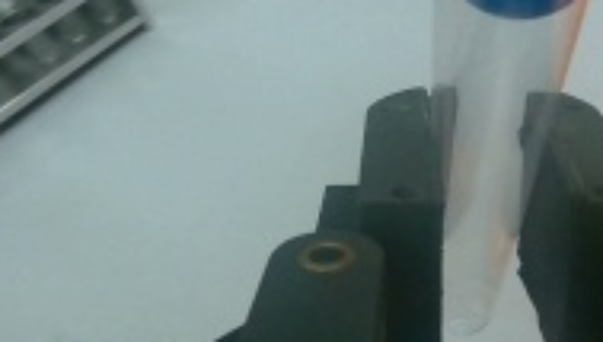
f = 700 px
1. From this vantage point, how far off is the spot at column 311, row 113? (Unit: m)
0.339 meters
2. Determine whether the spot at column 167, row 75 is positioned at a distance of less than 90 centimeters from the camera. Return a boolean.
true
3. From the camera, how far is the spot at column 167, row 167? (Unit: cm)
34.3 centimeters
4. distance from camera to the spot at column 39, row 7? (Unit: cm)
40.8 centimeters
